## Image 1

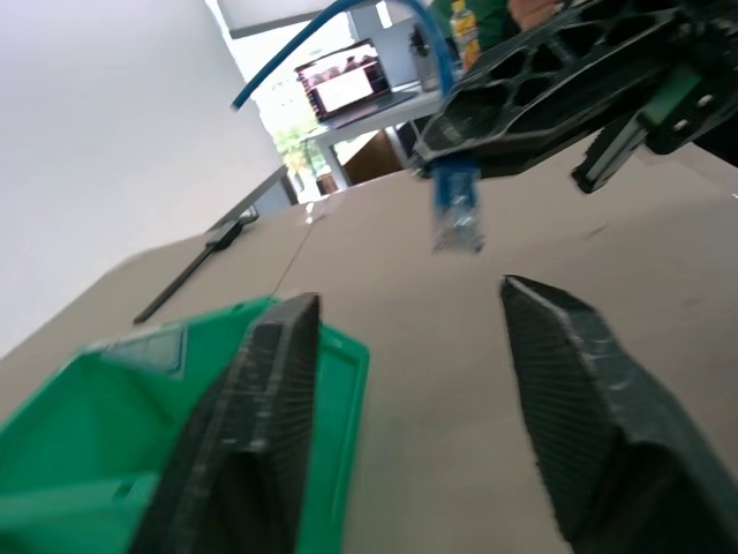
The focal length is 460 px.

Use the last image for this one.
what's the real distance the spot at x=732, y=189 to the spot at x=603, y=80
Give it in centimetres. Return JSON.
{"estimate_cm": 26.1}
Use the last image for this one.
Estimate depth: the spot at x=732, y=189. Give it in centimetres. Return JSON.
{"estimate_cm": 29.3}
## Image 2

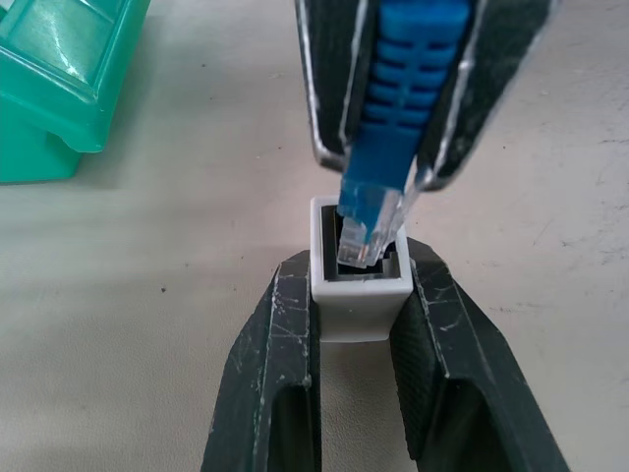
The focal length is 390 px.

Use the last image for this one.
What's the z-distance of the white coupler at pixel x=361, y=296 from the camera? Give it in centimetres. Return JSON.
{"estimate_cm": 7.2}
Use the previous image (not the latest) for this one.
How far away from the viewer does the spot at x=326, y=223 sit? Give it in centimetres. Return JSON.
{"estimate_cm": 58.4}
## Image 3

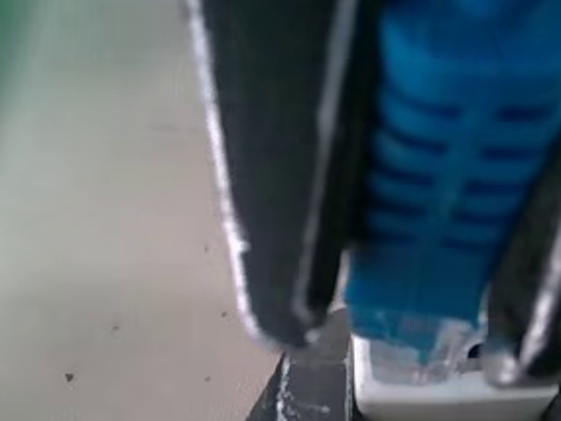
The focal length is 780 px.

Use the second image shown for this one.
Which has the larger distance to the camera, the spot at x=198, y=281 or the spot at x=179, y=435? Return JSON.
{"estimate": "spot at x=198, y=281"}
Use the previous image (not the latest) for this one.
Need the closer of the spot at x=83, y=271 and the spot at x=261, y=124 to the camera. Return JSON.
{"estimate": "spot at x=83, y=271"}
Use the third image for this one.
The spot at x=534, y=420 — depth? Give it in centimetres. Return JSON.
{"estimate_cm": 6.9}
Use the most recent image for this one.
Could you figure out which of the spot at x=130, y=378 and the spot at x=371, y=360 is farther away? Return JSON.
{"estimate": "spot at x=130, y=378"}
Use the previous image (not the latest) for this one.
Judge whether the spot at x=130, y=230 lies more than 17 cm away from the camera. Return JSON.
{"estimate": false}
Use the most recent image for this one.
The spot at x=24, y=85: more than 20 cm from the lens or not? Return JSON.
{"estimate": false}
